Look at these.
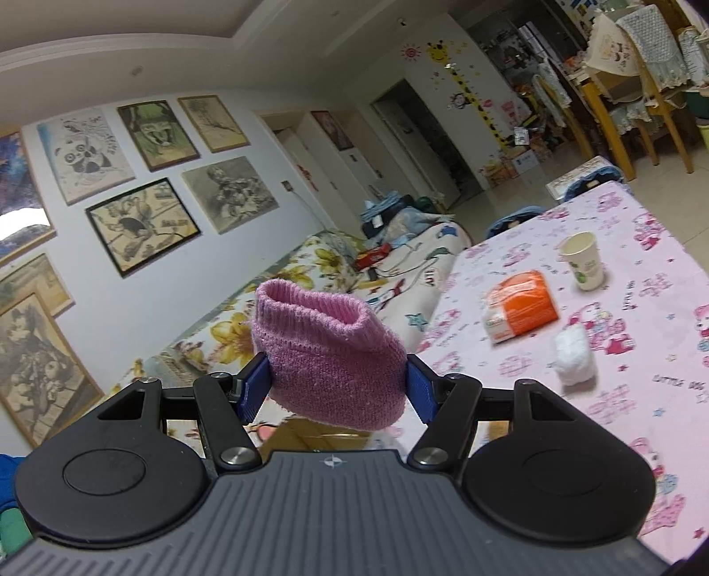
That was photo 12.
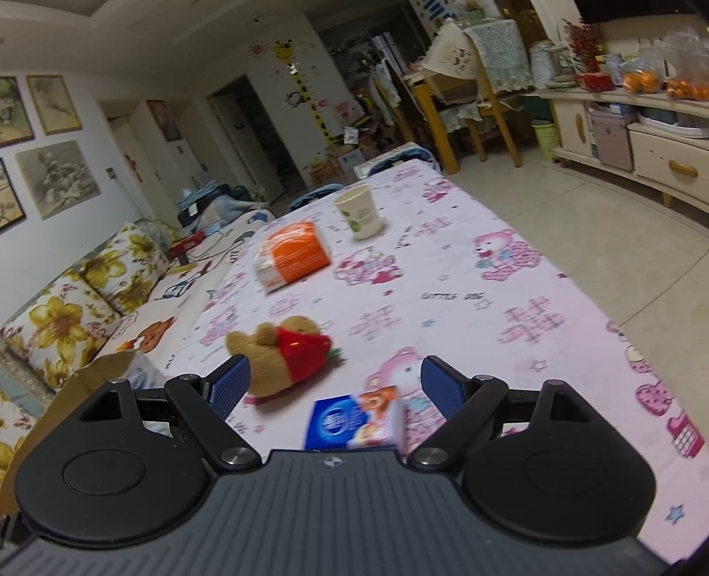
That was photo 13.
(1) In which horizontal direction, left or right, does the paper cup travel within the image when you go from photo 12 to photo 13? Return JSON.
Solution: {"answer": "left"}
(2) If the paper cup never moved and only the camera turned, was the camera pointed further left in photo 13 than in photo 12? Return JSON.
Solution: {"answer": "no"}
